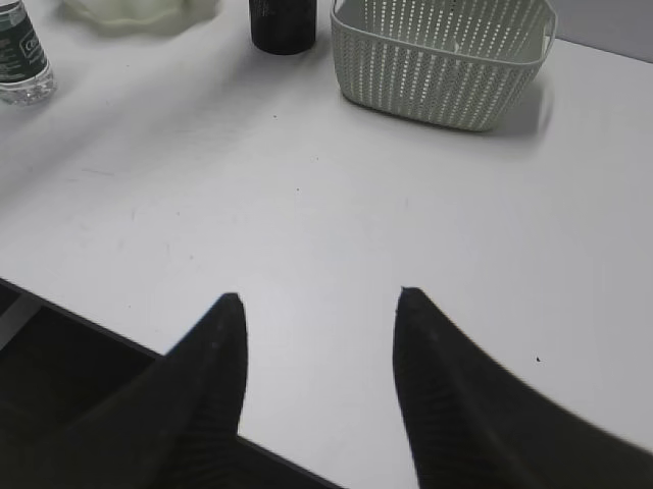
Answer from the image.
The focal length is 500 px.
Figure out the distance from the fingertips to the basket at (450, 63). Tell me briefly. Looks like 38.4 centimetres.
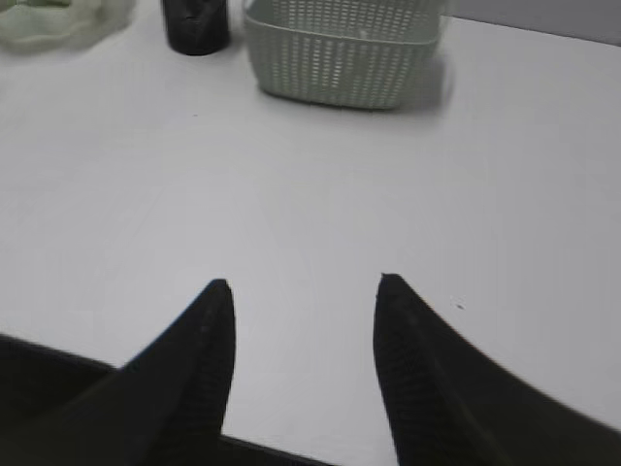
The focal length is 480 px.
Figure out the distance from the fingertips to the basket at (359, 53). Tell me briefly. Looks like 38.7 centimetres.
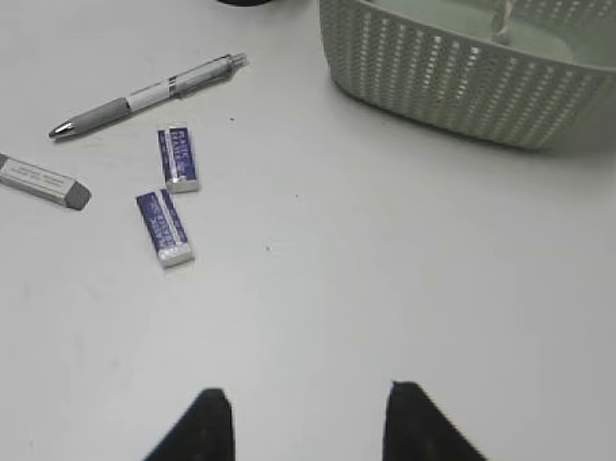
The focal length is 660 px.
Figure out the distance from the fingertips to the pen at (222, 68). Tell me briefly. Looks like 39.6 centimetres.
